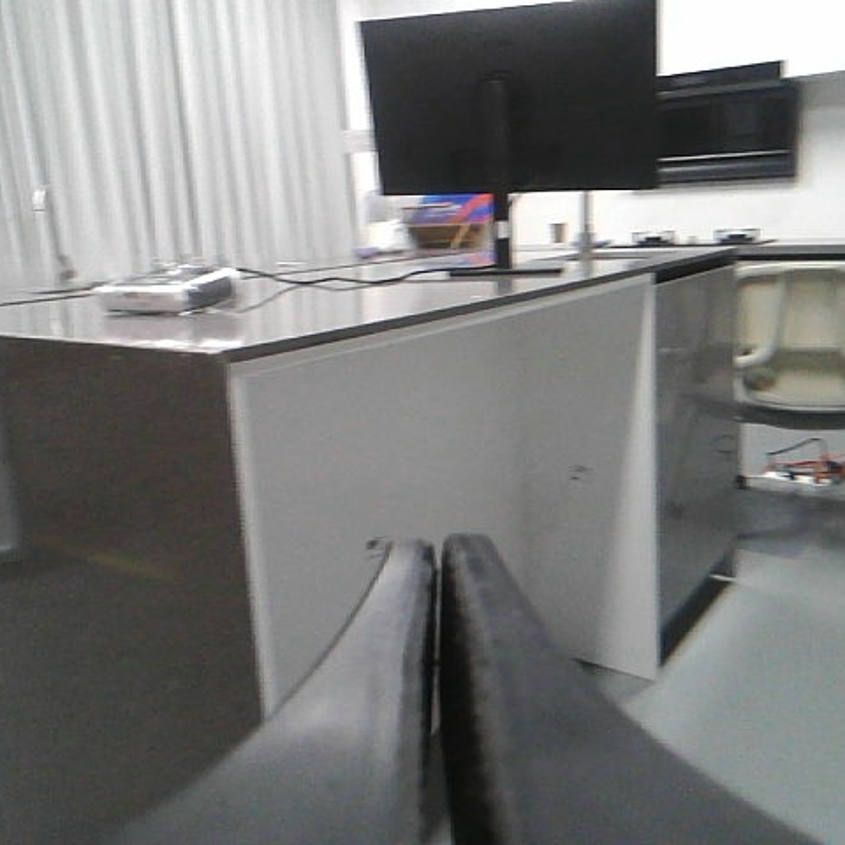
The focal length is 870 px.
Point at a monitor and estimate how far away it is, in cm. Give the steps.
Position in the image: (520, 97)
Endpoints: (378, 150), (655, 124)
Apparent size = sqrt((655 - 378)**2 + (150 - 124)**2) = 278 px
Physical size ~ 55.6 cm
Depth = focal length * physical size / apparent size = 870 * 55.6 / 278 = 174.0 cm
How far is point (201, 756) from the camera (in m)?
1.009
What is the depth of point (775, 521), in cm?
286.0
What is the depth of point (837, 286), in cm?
228.6
